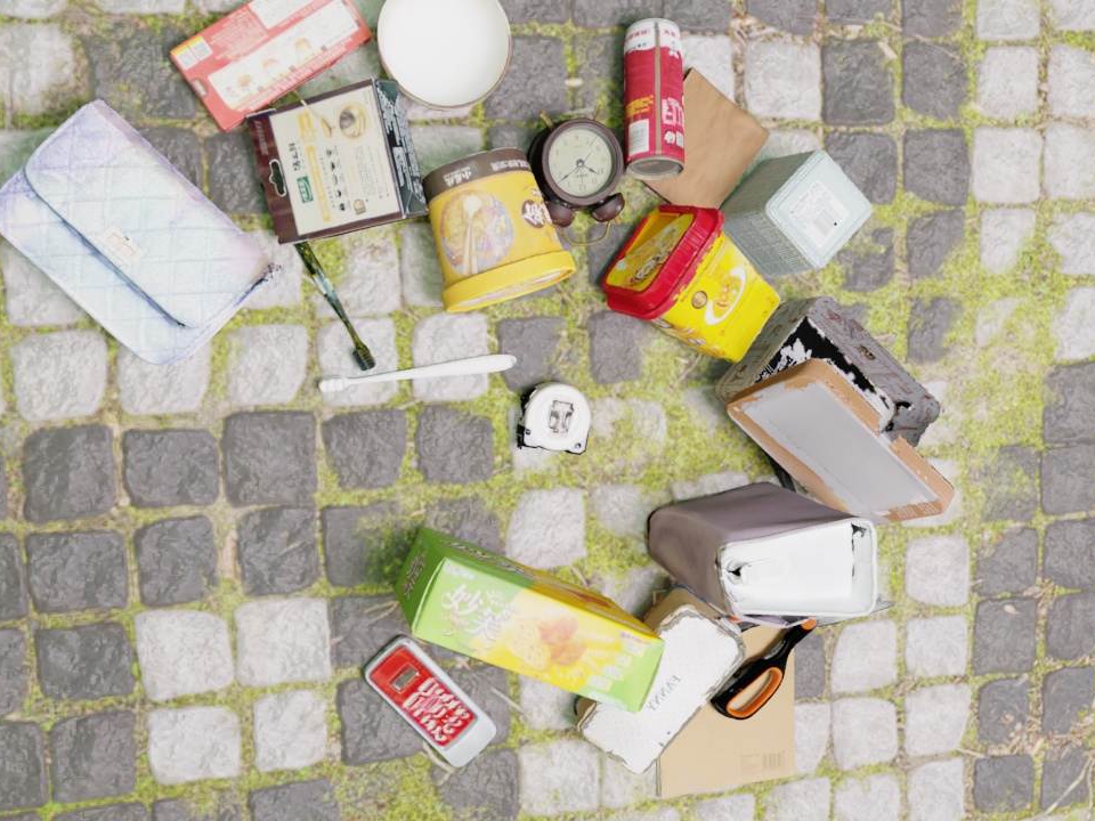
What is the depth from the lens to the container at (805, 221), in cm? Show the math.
Edges: (745, 256), (844, 171)
Real size parallel to the image plane ≈ 12.0 cm
Size in the image = √((844 − 745)² + (256 − 171)²) = 130 px
Focal length ≈ 1050 px
Depth = focal length × real size / size in the image = 1050 × 12.0 / 130 = 96.9 cm
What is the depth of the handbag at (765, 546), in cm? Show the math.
Edges: (647, 551), (876, 542)
Real size parallel to the image plane ≈ 20.6 cm
Size in the image = √((876 − 647)² + (551 − 542)²) = 229 px
Depth = focal length × real size / size in the image = 1050 × 20.6 / 229 = 94.5 cm
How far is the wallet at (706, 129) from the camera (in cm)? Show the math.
Edges: (730, 100), (663, 199)
Real size parallel to the image plane ≈ 11.3 cm
Size in the image = √((730 − 663)² + (199 − 100)²) = 120 px
Depth = focal length × real size / size in the image = 1050 × 11.3 / 120 = 98.9 cm
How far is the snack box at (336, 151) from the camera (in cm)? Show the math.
Edges: (259, 178), (413, 142)
Real size parallel to the image plane ≈ 13.2 cm
Size in the image = √((413 − 259)² + (178 − 142)²) = 158 px
Depth = focal length × real size / size in the image = 1050 × 13.2 / 158 = 87.7 cm
